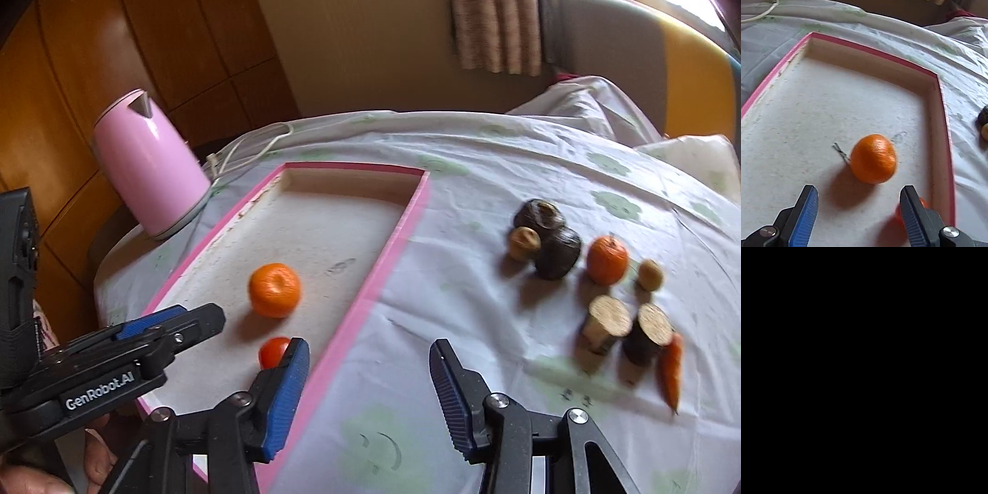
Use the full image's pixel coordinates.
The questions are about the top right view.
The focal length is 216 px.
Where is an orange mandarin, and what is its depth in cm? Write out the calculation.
Position in the image: (873, 158)
Edges: (847, 165), (896, 154)
Span in pixels = √((896 - 847)² + (165 - 154)²) = 50 px
Actual span ≈ 3.9 cm
Depth = focal length × actual span / span in pixels = 216 × 3.9 / 50 = 16.8 cm
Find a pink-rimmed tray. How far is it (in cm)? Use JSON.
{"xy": [944, 133], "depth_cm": 21.3}
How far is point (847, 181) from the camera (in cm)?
17.8
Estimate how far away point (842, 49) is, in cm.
27.5
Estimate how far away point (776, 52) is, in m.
0.273
